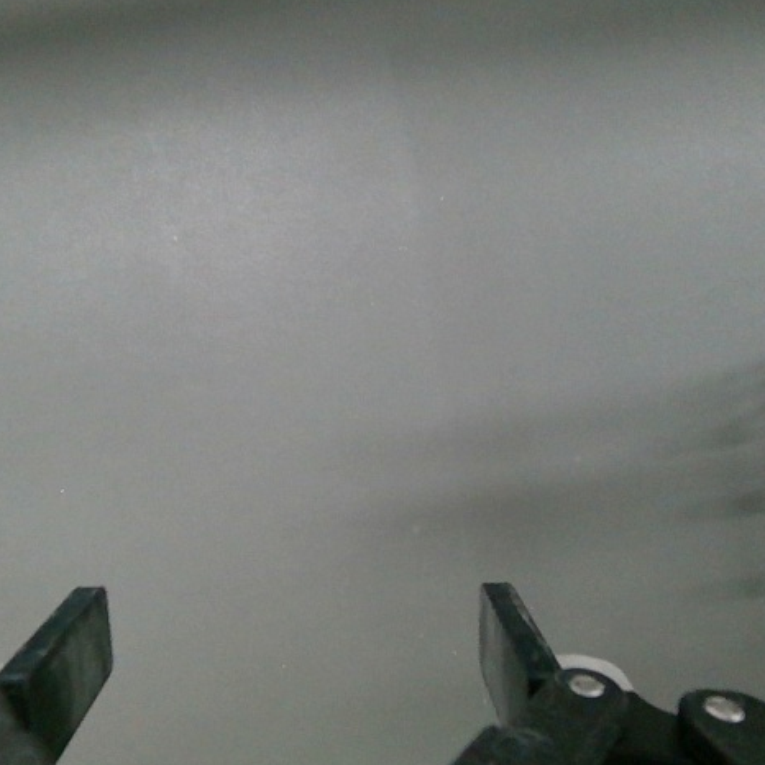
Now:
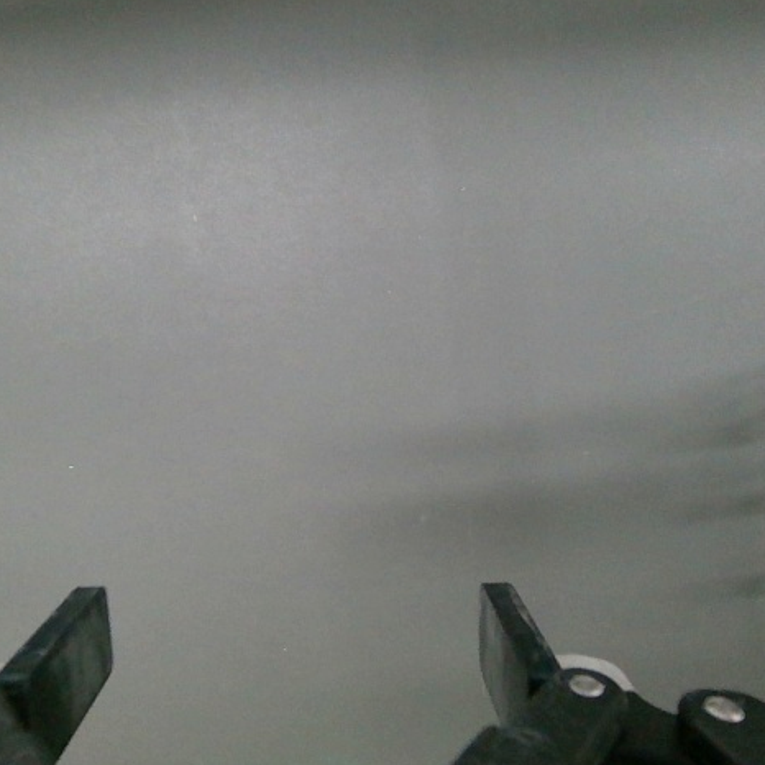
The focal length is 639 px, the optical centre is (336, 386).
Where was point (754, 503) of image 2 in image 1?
[750, 501]
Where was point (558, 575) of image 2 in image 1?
[555, 581]
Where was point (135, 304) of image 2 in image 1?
[120, 326]
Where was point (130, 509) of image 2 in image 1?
[123, 530]
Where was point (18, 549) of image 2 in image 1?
[14, 573]
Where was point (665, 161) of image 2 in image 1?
[645, 162]
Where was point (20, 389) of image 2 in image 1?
[9, 415]
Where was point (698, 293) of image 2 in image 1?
[684, 292]
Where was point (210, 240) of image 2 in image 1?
[192, 259]
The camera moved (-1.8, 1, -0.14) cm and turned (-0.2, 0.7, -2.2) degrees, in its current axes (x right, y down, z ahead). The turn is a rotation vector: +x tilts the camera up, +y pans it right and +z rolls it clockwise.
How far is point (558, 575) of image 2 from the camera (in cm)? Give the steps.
Match in image 1: (555, 581)
Lens distortion: small
With the camera's turn undone = (555, 581) rotated by (0.2, -0.7, 2.2) degrees = (539, 586)
Parallax in x = 539 - 558 = -19 px
Pixels from centre = 539 - 336 = 203 px
Depth = (focal length · move right - pixels from centre · move ahead) / parallax = (639 · (-1.8) - 203 · (-0.14)) / (-19) = (-1150.2 - (-28.42)) / (-19) = -1121.78 / (-19) = 59.0 cm
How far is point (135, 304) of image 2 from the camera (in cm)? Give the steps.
Match in image 1: (120, 326)
Lens distortion: small
With the camera's turn undone = (120, 326) rotated by (0.2, -0.7, 2.2) degrees = (114, 315)
Parallax in x = 114 - 135 = -21 px
Pixels from centre = 114 - 336 = -222 px
Depth = (focal length · move right - pixels from centre · move ahead) / parallax = (639 · (-1.8) - (-222) · (-0.14)) / (-21) = (-1150.2 - 31.08) / (-21) = -1181.28 / (-21) = 56.3 cm
